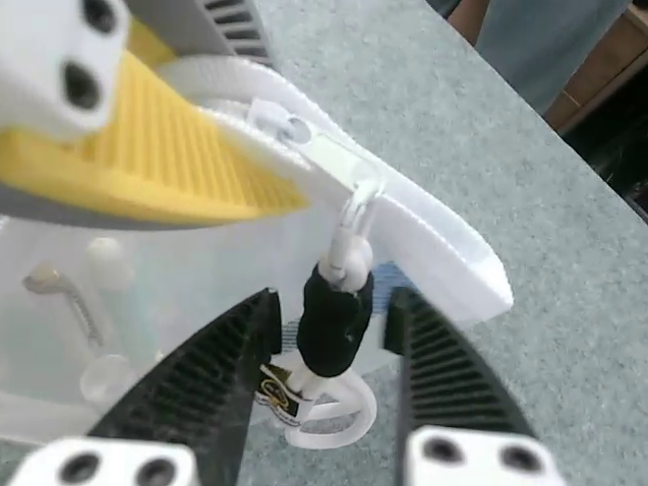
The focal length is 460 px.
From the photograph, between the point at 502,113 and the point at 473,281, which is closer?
the point at 473,281

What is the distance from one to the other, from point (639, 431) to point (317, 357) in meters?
0.34

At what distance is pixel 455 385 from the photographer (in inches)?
3.84

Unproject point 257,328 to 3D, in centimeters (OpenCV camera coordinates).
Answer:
(-1.6, 2.1, 11.3)

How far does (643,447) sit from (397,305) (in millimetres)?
325

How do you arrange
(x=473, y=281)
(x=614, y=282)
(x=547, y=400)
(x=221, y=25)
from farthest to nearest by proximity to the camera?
(x=614, y=282) > (x=547, y=400) > (x=473, y=281) > (x=221, y=25)

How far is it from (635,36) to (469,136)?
667 millimetres

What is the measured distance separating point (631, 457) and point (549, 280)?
0.447 feet

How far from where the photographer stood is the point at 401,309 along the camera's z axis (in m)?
0.12

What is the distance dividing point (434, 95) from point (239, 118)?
0.37m

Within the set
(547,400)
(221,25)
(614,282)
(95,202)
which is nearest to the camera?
(95,202)

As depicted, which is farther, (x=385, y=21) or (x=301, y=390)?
(x=385, y=21)

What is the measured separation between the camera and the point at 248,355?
0.347 feet

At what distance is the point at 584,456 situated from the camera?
0.32 meters

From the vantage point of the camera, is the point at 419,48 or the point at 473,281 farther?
the point at 419,48

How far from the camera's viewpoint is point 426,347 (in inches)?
4.34

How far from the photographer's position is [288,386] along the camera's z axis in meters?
0.15

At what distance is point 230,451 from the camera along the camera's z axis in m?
0.09

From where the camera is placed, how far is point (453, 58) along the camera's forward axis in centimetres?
46.8

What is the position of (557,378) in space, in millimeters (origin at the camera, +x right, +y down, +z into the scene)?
(170, 99, 339)

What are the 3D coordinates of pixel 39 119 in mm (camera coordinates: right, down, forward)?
(-33, -14, 53)

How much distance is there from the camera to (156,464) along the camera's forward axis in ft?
0.22

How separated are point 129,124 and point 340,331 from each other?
0.07 metres
